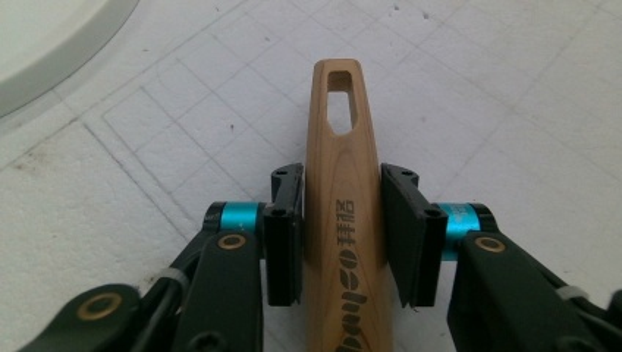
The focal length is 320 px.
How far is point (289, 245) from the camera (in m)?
0.071
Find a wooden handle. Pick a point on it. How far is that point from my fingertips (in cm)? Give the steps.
Where the fingertips would meet: at (338, 196), depth ≈ 11.4 cm
Wooden handle: at (346, 267), depth ≈ 7.4 cm
Forward = object depth − fingertip depth = 7.4 − 11.4 = -4.0 cm
Right of the fingertips ≈ -0.1 cm
Down from the fingertips ≈ 1.4 cm
Total distance = √(forward² + right² + down²) = √((-4.0)² + (-0.1)² + 1.4²) = 4.2 cm
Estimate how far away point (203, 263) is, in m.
0.061
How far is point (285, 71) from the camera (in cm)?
13.9
